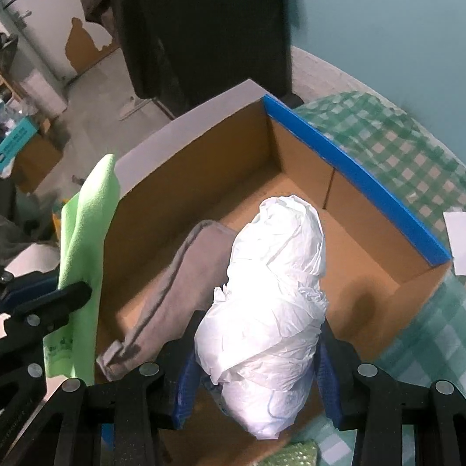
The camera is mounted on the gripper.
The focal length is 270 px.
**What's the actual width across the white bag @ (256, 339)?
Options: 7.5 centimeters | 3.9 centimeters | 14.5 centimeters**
3.9 centimeters

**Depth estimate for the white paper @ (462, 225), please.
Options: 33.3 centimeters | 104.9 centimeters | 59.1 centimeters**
59.1 centimeters

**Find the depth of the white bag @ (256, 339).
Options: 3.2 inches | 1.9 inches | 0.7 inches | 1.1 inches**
3.2 inches

